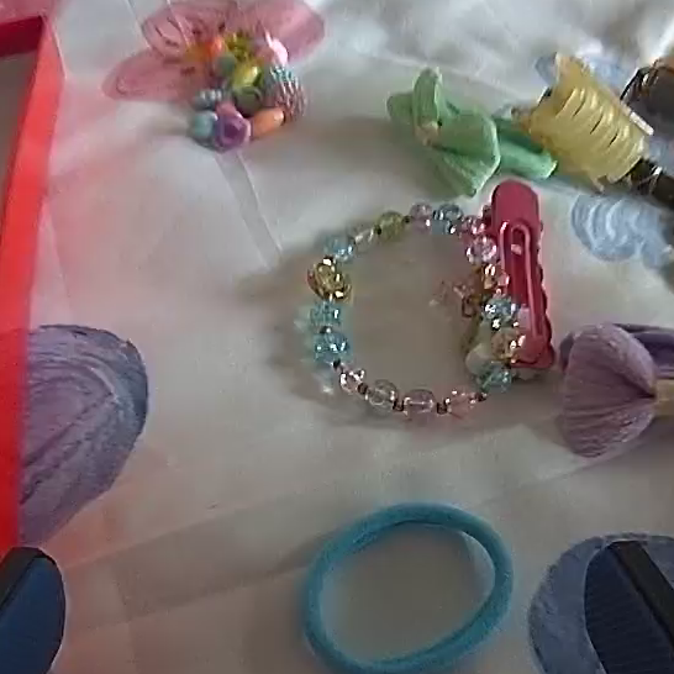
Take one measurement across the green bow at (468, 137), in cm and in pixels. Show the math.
Physical span ≈ 2.3 cm
Opposite edges: (438, 175), (486, 115)
Apparent span = √((486 − 438)² + (175 − 115)²) = 77 px
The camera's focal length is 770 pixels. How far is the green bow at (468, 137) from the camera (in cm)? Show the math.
Depth = focal length × physical span / apparent span = 770 × 2.3 / 77 = 23.0 cm
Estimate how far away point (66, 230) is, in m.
0.214
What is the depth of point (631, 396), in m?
0.160
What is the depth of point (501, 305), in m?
0.182
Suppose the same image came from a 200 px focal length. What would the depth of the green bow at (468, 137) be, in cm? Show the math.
Depth = focal length × physical span / apparent span = 200 × 2.3 / 77 = 6.0 cm
